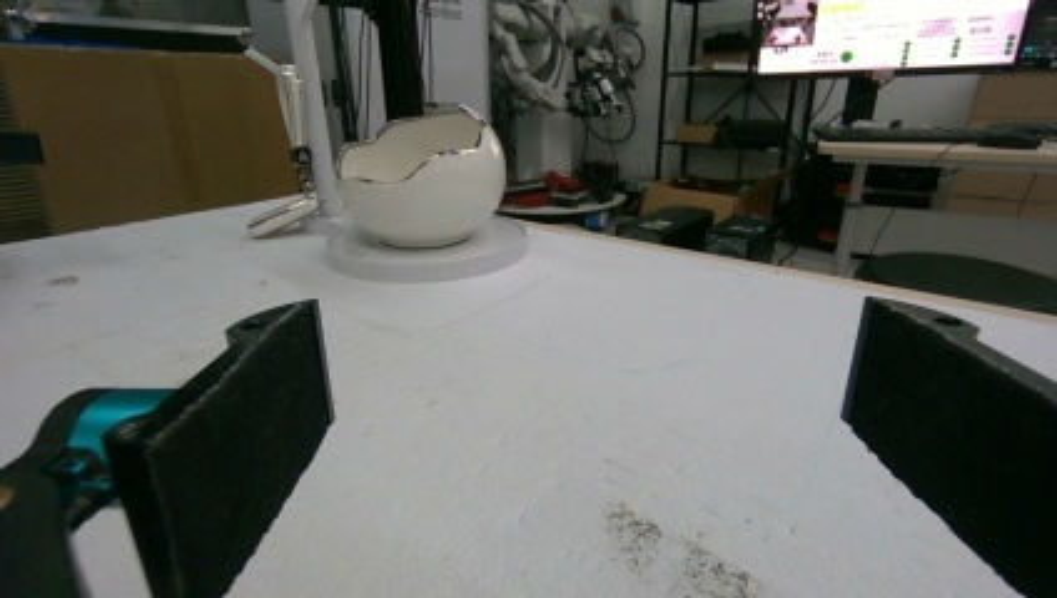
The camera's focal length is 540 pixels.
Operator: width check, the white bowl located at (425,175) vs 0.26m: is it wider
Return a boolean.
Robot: false
